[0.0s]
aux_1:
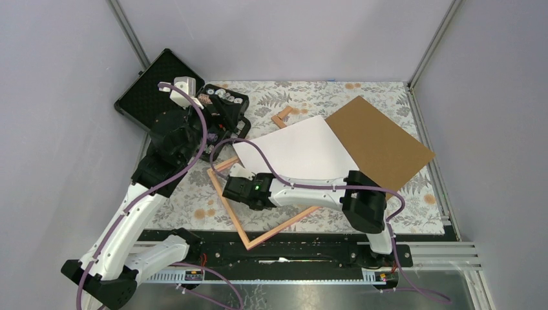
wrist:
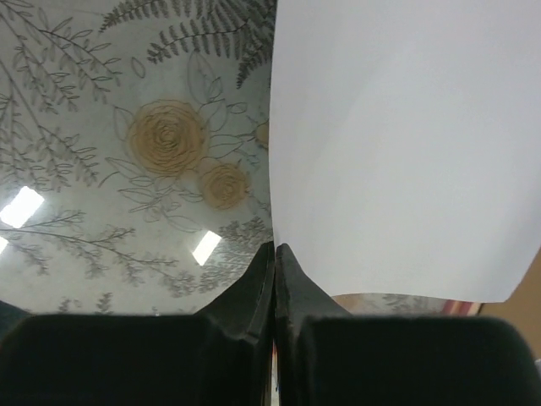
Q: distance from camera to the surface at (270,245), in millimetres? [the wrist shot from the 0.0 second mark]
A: about 139 millimeters
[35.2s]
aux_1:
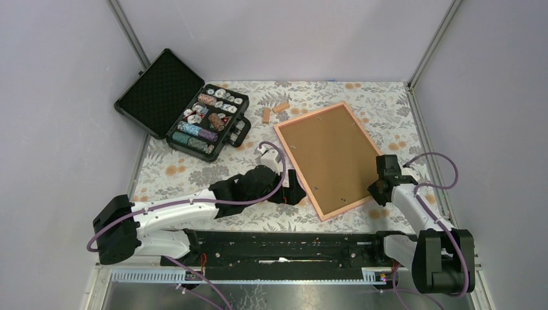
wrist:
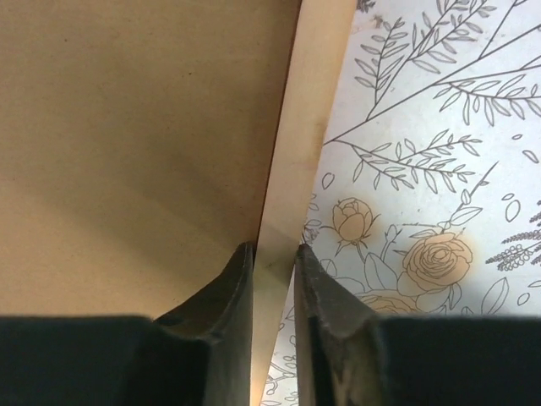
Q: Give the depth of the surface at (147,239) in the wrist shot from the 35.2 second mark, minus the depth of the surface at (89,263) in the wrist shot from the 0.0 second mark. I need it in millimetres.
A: -29 millimeters
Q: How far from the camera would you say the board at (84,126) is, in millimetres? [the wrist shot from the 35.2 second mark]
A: about 148 millimeters
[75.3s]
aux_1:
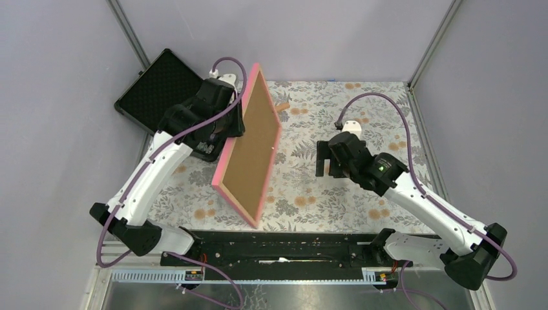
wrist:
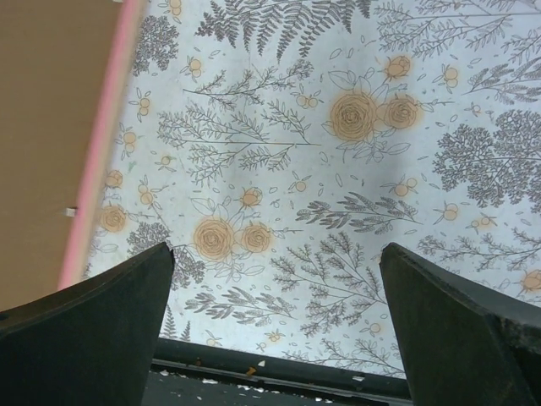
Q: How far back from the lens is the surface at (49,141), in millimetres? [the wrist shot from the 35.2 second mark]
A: about 153 millimeters
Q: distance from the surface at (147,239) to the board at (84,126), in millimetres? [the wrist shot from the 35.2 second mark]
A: about 53 millimeters
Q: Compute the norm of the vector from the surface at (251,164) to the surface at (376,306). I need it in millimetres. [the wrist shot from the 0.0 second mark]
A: about 179 millimeters
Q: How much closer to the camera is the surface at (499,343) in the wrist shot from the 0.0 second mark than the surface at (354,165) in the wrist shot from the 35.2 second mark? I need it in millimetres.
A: 108 millimeters
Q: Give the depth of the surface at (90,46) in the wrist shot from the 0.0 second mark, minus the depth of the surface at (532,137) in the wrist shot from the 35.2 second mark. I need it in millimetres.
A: 33 millimeters
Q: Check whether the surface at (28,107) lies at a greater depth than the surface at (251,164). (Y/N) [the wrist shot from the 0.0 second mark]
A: N
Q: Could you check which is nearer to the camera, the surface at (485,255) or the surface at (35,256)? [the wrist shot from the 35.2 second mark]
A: the surface at (485,255)
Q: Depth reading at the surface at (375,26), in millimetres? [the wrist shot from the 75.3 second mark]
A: about 314 millimeters
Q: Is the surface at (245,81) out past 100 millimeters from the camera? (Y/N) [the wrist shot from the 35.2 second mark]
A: Y
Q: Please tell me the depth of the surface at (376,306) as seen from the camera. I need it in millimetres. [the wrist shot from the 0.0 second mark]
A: about 309 millimeters
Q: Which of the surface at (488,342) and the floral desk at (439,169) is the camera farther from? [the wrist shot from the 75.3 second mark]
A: the floral desk at (439,169)
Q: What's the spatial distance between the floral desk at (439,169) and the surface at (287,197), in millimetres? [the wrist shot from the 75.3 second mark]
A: about 136 millimeters
